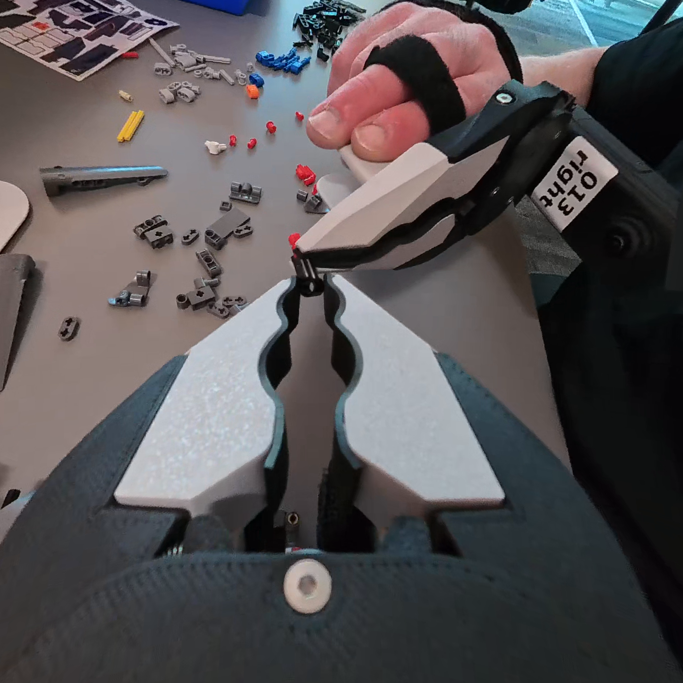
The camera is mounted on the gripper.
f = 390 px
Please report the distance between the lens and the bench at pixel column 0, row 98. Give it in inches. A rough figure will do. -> 11 inches
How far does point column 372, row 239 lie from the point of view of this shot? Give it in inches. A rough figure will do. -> 6 inches
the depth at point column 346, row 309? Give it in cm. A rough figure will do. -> 11 centimetres
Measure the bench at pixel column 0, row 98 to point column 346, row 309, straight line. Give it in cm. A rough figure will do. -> 39 centimetres
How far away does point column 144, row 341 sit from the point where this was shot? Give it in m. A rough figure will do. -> 0.23 metres
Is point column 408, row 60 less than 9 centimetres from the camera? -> no
